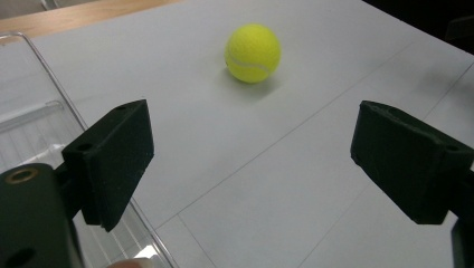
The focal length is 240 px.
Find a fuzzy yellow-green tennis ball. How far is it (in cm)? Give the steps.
Pixel: (252, 53)
Edge pixels: (252, 24), (252, 82)
Size in the image = 82 - 24 = 58 px
Real size ≈ 6.3 cm
Depth = focal length * real size / size in the image = 240 * 6.3 / 58 = 26.1 cm
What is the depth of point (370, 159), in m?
0.089
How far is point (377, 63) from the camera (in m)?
0.381
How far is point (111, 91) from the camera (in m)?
0.268
